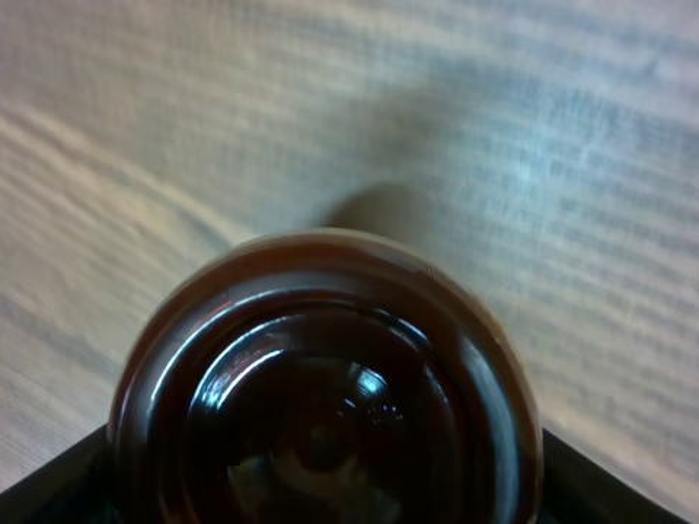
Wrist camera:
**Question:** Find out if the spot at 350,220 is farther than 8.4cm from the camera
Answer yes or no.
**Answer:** yes

